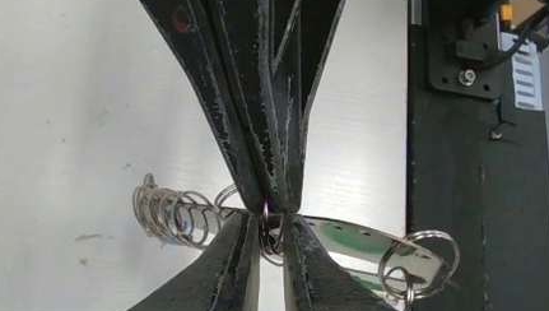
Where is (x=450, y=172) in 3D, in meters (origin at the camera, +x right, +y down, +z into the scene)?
(0.143, 0.014, 0.451)

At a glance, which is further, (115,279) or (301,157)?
(115,279)

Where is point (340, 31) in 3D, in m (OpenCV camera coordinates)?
(0.055, -0.104, 0.463)

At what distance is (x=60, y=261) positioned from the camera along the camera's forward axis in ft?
1.201

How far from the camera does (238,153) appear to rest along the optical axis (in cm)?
13.9

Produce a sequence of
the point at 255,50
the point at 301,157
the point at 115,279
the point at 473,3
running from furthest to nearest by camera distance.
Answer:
1. the point at 473,3
2. the point at 115,279
3. the point at 301,157
4. the point at 255,50

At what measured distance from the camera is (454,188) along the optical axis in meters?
0.448

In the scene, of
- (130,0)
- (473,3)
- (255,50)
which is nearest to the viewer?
(255,50)

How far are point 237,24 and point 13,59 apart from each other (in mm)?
327

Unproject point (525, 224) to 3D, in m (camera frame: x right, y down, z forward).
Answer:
(0.207, 0.057, 0.454)

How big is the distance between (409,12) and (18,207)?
353 mm

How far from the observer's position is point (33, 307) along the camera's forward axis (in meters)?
0.355

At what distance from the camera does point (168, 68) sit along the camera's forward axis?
0.420 m

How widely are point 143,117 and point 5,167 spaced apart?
0.099m

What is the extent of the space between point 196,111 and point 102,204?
96 millimetres

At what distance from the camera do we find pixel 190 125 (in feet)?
1.350

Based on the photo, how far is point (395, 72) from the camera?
0.464m

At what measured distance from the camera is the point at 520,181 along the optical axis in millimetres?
464

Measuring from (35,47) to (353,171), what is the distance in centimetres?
25.4

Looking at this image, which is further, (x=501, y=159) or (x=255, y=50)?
(x=501, y=159)

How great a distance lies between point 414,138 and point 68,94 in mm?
270

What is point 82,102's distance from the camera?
1.307 feet

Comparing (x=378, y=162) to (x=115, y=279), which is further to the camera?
(x=378, y=162)
